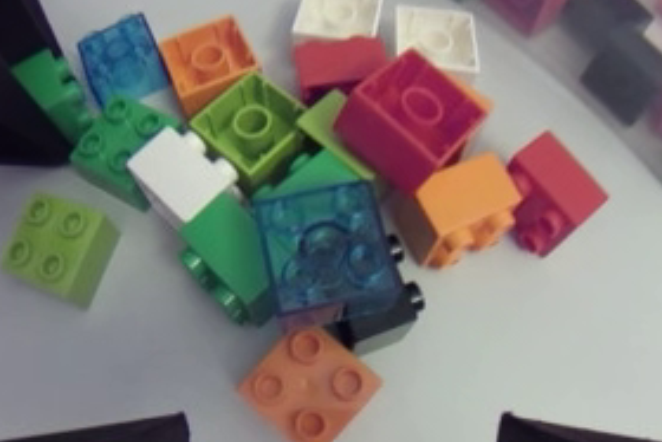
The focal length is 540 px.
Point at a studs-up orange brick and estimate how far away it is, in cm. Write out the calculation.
Location: (313, 386)
Opposite edges: (268, 350), (349, 423)
Size in the image = √((349 - 268)² + (423 - 350)²) = 109 px
Real size ≈ 3.2 cm
Depth = focal length × real size / size in the image = 540 × 3.2 / 109 = 15.9 cm
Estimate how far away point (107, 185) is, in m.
0.178
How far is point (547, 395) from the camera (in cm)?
17.6
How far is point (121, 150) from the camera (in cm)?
16.9
